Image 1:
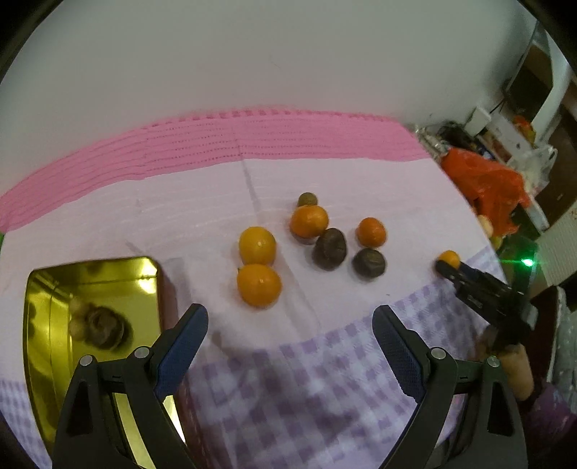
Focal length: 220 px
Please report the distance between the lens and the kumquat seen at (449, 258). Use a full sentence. Seen from the camera, the kumquat seen at (449, 258) lies at a depth of 25.3 cm.
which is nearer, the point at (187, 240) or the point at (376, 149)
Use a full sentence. Comparing the point at (187, 240) with the point at (376, 149), the nearer to the camera is the point at (187, 240).
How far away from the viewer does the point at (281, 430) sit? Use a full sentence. In camera coordinates, the point at (281, 430) has a depth of 14.1 cm.
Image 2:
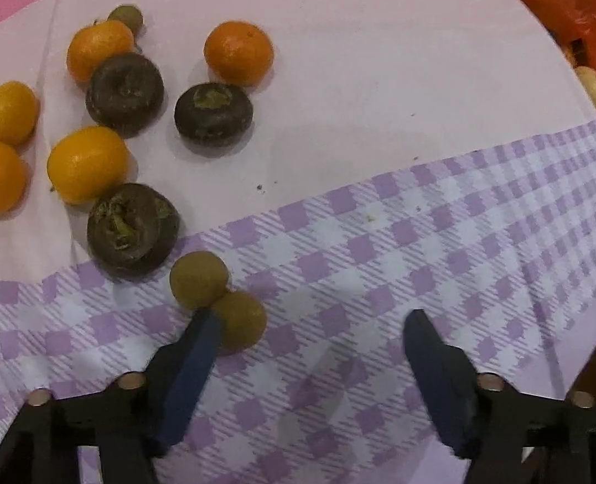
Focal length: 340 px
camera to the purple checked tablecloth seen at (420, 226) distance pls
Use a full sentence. The distance from the camera to the purple checked tablecloth seen at (420, 226) is 17.0 cm.
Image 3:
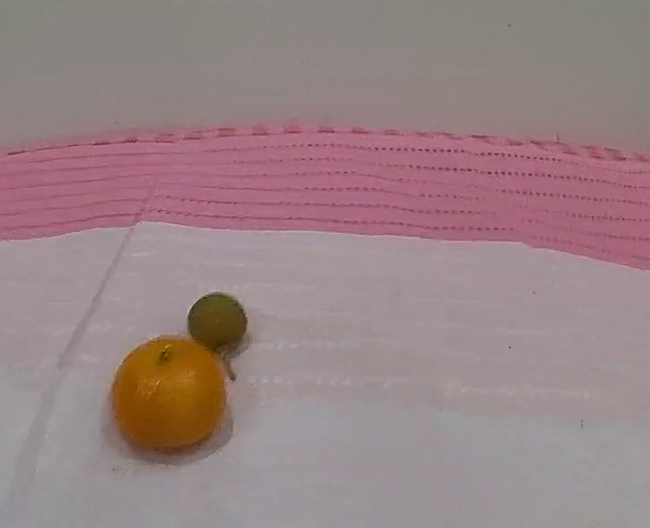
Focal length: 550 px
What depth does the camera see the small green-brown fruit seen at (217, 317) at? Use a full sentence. The estimated depth of the small green-brown fruit seen at (217, 317) from the camera is 21.6 cm.
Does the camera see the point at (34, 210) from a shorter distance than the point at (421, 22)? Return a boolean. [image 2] true
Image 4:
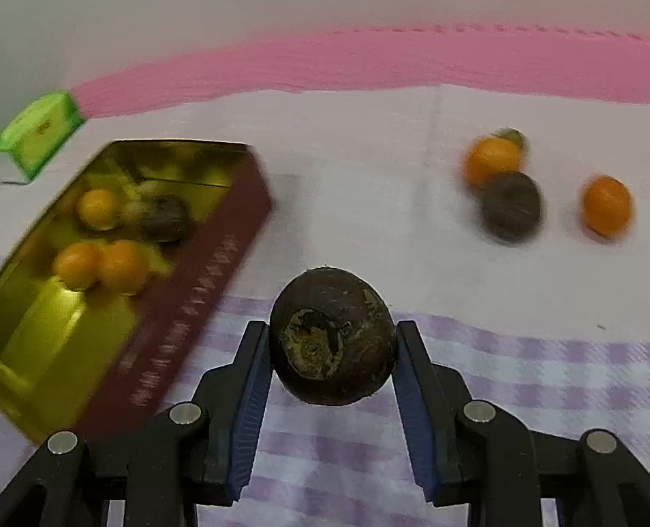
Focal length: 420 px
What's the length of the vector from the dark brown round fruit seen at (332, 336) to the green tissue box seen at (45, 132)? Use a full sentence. distance from the dark brown round fruit seen at (332, 336) to the green tissue box seen at (45, 132) is roughly 54.3 cm
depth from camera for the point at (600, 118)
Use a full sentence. Measured from the camera, the point at (600, 118) is 28.6 cm away.
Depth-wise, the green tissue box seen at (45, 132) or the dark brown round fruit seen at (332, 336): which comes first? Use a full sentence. Depth-wise, of the green tissue box seen at (45, 132) and the dark brown round fruit seen at (332, 336), the nearer is the dark brown round fruit.
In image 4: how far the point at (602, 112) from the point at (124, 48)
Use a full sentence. The distance separating the point at (602, 112) and the point at (124, 48) is roughly 66.9 cm.
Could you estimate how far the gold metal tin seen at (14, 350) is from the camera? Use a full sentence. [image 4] The camera depth at the gold metal tin seen at (14, 350) is 27.1 cm.
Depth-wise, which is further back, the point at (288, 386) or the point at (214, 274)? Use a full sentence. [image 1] Comparing the point at (288, 386) with the point at (214, 274), the object at greater depth is the point at (214, 274).
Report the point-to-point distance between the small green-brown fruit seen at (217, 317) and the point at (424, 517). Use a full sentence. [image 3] A straight line from the small green-brown fruit seen at (217, 317) to the point at (424, 517) would be 11.0 cm long.
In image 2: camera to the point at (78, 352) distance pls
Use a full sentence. The distance between the lens and the point at (78, 352) is 11.6 cm.
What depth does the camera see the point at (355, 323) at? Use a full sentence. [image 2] The camera is separated from the point at (355, 323) by 15.3 cm.
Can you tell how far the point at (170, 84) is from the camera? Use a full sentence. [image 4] The z-distance from the camera to the point at (170, 84) is 50.2 cm.
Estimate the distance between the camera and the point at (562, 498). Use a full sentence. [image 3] From where the picture was taken, the point at (562, 498) is about 17.5 cm away.
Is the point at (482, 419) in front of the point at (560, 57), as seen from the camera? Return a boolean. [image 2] true
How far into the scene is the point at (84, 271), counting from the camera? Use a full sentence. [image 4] Looking through the camera, the point at (84, 271) is about 28.0 cm away.
